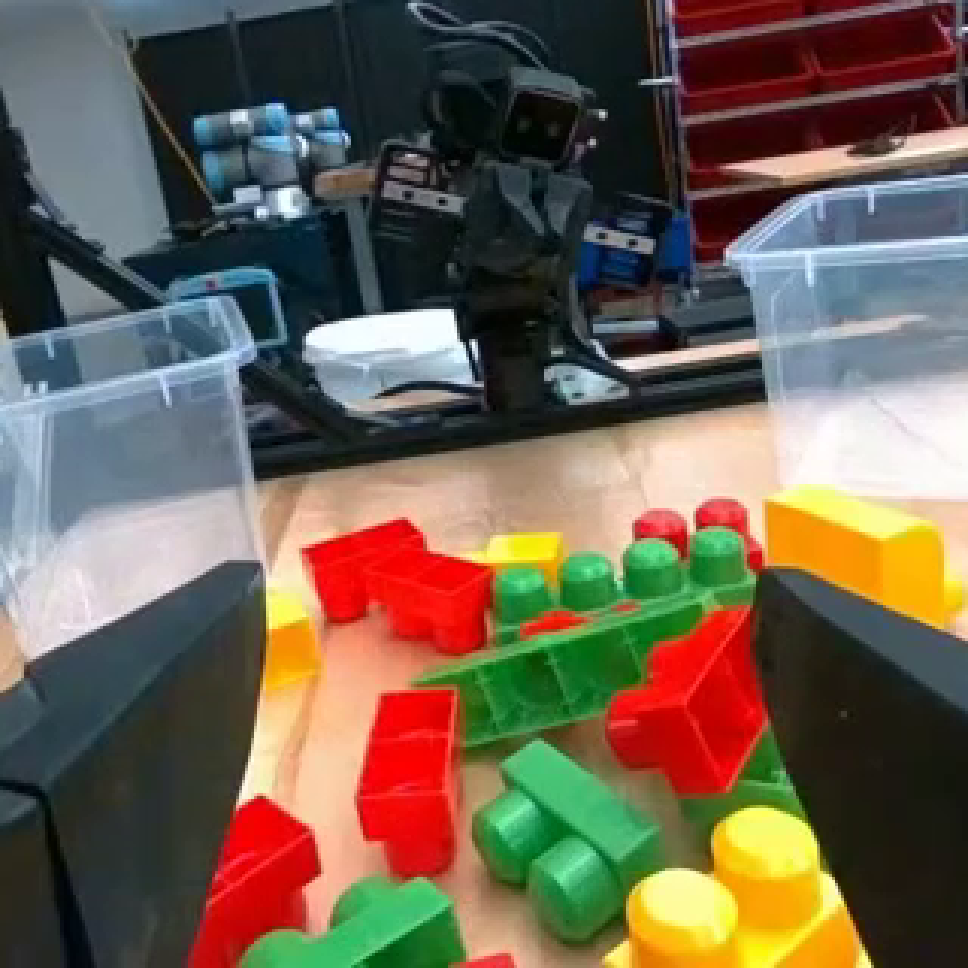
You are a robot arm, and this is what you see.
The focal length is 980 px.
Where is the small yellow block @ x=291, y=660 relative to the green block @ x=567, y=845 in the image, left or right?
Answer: left
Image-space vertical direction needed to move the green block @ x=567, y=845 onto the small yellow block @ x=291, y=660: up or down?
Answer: up
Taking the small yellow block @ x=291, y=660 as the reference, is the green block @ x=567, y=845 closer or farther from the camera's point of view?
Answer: closer
